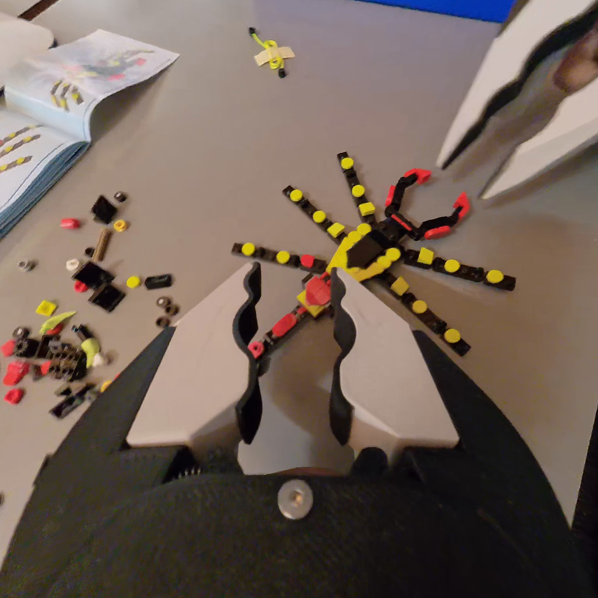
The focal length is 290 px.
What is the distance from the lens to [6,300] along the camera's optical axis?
0.201 meters

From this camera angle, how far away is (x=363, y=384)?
76 millimetres

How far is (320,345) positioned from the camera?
0.179 meters

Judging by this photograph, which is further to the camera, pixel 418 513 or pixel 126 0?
pixel 126 0

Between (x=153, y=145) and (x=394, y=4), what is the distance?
0.897ft

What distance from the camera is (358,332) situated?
0.305 feet

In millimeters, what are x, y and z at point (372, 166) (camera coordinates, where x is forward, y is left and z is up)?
(224, -57, 101)

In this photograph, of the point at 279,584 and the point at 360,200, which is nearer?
the point at 279,584

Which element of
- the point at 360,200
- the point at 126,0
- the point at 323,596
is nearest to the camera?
the point at 323,596

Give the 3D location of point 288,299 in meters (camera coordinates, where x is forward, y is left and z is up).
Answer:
(0.191, 0.006, 0.000)

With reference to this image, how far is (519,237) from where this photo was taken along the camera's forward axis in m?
0.196

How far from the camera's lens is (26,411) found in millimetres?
174

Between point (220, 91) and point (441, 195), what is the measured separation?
0.692 feet

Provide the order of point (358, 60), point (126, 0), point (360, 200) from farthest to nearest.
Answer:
1. point (126, 0)
2. point (358, 60)
3. point (360, 200)

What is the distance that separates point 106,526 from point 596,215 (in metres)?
0.294

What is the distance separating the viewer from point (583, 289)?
0.596 feet

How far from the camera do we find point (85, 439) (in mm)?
63

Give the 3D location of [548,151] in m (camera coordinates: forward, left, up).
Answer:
(0.140, -0.120, 0.071)

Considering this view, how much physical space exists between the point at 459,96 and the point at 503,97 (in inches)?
4.44

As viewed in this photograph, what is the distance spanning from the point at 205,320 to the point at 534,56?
0.200m

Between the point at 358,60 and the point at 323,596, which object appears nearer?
the point at 323,596

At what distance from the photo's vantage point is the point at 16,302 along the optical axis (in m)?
0.200
